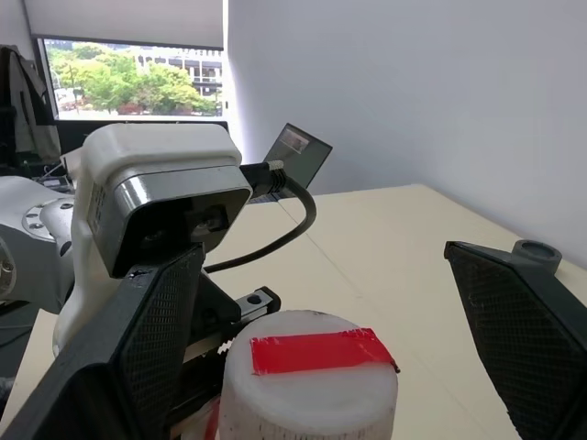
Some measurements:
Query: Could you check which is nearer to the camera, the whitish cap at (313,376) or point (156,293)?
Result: Point (156,293).
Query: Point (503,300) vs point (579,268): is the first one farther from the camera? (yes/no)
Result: No.
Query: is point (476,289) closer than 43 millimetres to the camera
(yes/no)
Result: No.
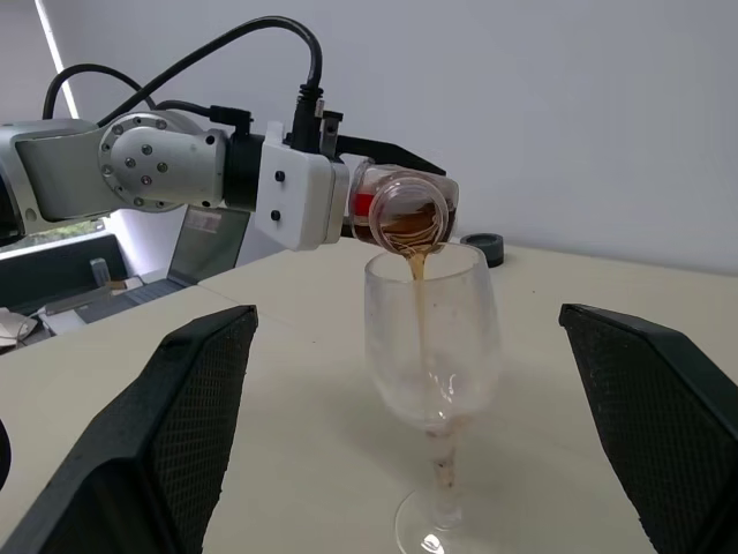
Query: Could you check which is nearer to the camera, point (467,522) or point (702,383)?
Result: Point (702,383).
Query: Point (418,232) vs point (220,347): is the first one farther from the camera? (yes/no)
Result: Yes.
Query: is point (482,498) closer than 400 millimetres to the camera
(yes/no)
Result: Yes.
